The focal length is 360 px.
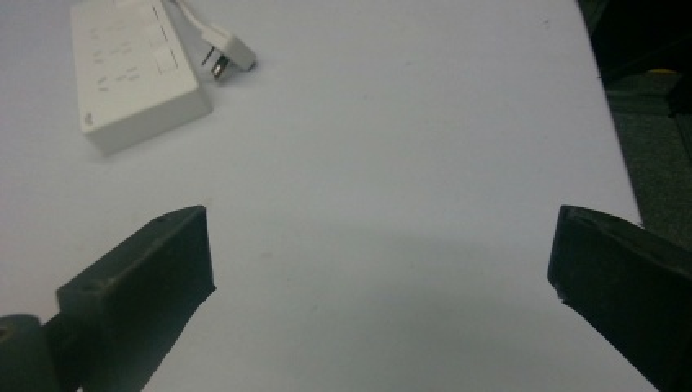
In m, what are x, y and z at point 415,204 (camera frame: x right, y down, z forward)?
(0.041, 0.006, 0.209)

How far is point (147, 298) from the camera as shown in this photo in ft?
0.22

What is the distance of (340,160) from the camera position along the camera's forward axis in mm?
235

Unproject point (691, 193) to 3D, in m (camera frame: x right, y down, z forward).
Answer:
(0.857, -0.004, 0.874)

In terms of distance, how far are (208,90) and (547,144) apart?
0.26 m

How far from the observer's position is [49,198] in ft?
0.79

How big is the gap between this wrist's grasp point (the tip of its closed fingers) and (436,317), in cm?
8.6

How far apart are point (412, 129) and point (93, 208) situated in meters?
0.22

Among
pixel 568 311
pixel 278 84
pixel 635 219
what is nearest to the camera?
pixel 568 311

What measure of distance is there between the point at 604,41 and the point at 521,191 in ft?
3.77

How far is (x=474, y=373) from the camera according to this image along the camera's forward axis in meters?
0.15

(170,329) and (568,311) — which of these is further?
(568,311)

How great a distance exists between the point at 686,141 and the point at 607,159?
1.08 metres

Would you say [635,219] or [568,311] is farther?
[635,219]

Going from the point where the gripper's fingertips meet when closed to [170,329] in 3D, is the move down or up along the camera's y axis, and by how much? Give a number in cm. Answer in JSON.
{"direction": "down", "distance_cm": 2.1}

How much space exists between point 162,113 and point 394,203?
0.18 meters

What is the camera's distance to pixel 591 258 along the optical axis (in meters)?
0.08

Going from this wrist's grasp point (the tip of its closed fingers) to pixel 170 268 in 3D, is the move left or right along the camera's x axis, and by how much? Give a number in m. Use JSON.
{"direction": "left", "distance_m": 0.044}

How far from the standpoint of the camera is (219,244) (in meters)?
0.21

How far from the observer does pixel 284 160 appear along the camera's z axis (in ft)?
0.79

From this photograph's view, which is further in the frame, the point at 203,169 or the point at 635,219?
the point at 203,169

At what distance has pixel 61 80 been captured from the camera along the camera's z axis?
0.33 metres

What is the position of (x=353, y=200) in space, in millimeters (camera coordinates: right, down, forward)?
(5, 3, 216)

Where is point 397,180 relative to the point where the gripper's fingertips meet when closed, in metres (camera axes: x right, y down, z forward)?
(0.023, -0.016, 0.108)

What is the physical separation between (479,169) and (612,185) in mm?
74

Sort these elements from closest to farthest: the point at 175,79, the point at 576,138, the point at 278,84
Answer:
the point at 576,138
the point at 175,79
the point at 278,84

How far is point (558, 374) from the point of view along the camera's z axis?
0.15 metres
